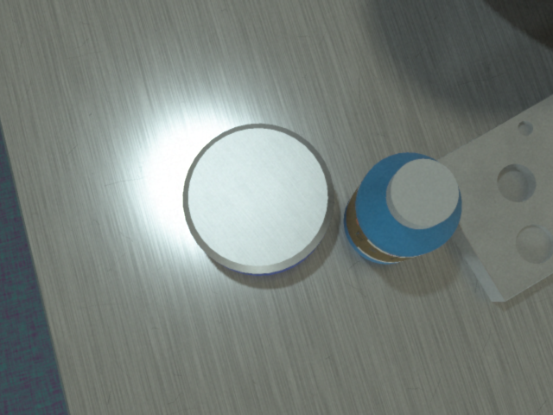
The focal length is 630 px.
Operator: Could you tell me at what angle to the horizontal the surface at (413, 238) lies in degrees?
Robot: 59 degrees
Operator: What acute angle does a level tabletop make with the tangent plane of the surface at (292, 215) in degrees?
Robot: 0 degrees
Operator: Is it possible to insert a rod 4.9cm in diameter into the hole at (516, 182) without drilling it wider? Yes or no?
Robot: no
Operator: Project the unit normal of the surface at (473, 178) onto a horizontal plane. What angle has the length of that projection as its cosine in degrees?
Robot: 90 degrees
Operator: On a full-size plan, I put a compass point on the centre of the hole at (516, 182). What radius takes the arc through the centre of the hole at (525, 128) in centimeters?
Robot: 3.3cm
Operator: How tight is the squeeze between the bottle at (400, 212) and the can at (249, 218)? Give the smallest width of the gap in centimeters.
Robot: 0.9cm
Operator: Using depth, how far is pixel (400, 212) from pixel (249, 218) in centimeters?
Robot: 9.9cm
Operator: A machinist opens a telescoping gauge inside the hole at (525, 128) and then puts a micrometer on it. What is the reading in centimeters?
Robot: 0.9cm
